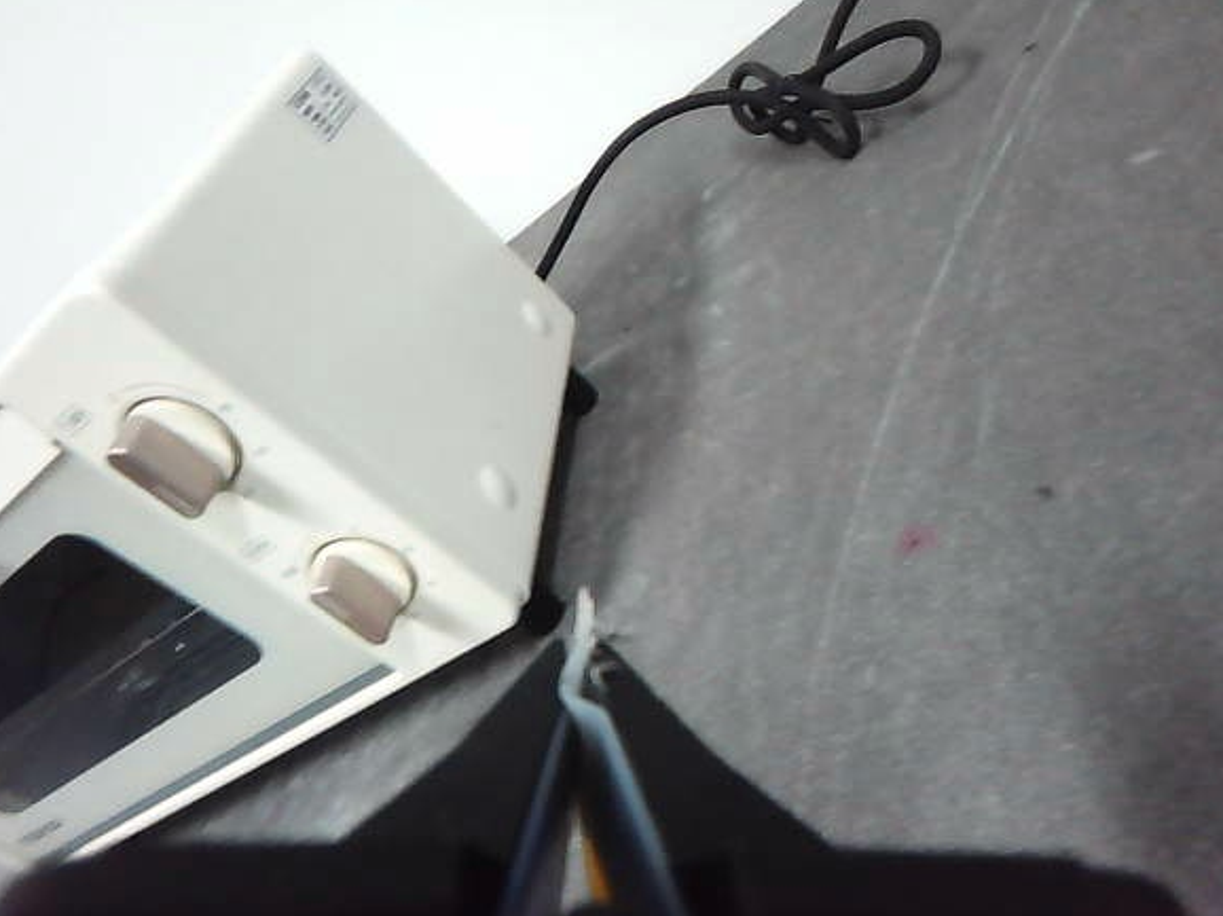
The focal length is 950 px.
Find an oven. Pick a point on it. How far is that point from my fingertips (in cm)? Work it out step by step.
Where the fingertips would meet: pixel (580, 661), depth ≈ 13.4 cm
Oven: pixel (354, 269), depth ≈ 35.3 cm
Ahead = object depth − fingertip depth = 35.3 − 13.4 = 21.9 cm
Right of the fingertips ≈ -8.4 cm
Down from the fingertips ≈ -10.3 cm
Straight-line distance = √(ahead² + right² + down²) = √(21.9² + (-8.4)² + (-10.3)²) = 25.6 cm
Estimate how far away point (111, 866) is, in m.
0.06
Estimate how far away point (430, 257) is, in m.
0.40
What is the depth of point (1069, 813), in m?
0.20
